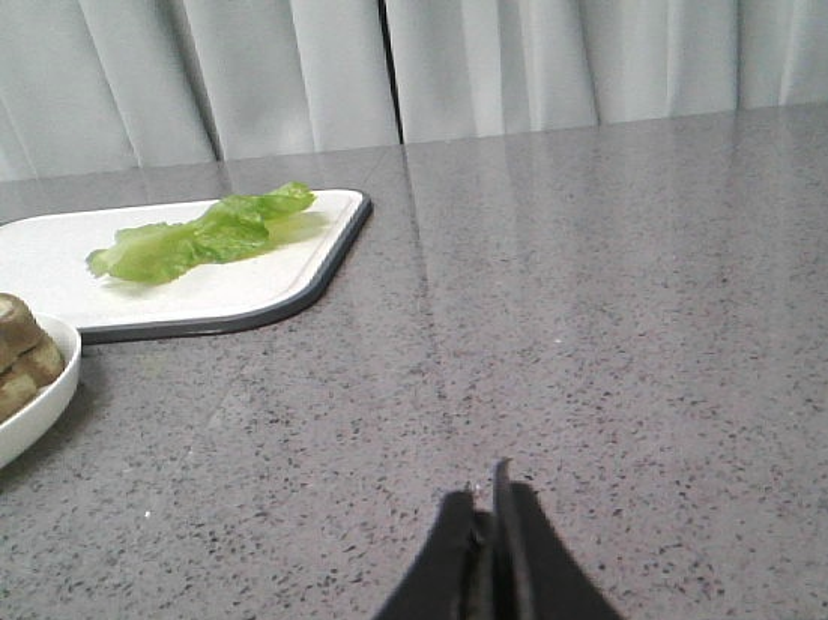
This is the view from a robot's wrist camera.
What depth direction, closer to the camera or farther from it, takes the plate at (32, 421) to the green lettuce?
=> farther
In this photo, which way must the plate at (32, 421) travel vertically to reach the green lettuce: up or down?
=> up
Looking at this image, is the green lettuce placed to the right or the left of the plate at (32, 421)?
=> right
